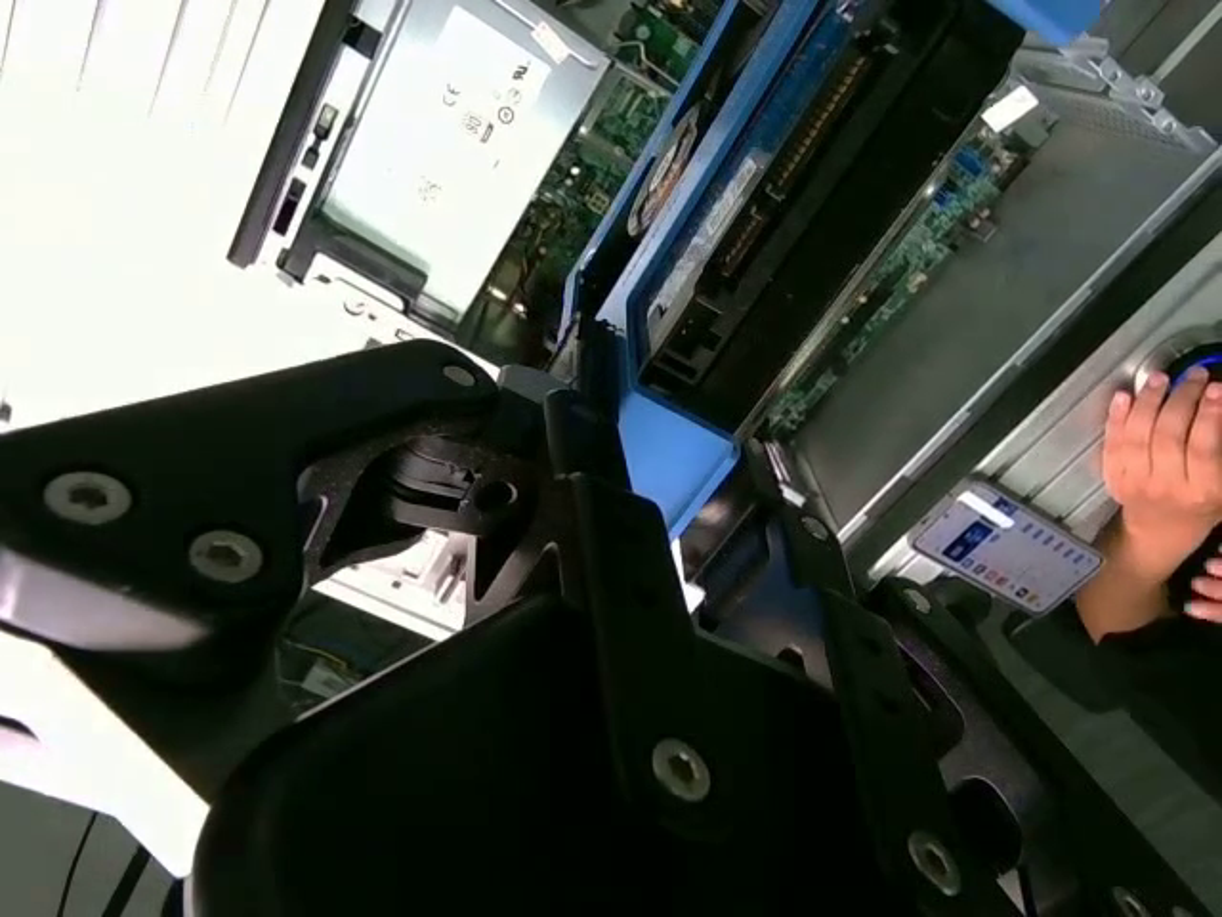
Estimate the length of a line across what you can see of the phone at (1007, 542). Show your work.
Actual size ≈ 8.0 cm
Opposite edges: (982, 587), (1028, 507)
Apparent size = √((1028 − 982)² + (587 − 507)²) = 92 px
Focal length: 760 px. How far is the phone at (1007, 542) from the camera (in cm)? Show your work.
Distance from the camera = focal length × actual size ÷ apparent size = 760 × 8.0 ÷ 92 = 66.1 cm
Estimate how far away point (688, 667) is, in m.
0.077
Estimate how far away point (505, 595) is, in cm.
10.2
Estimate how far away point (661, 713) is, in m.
0.070
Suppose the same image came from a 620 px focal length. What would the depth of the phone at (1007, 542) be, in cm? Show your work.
Distance from the camera = focal length × actual size ÷ apparent size = 620 × 8.0 ÷ 92 = 53.9 cm
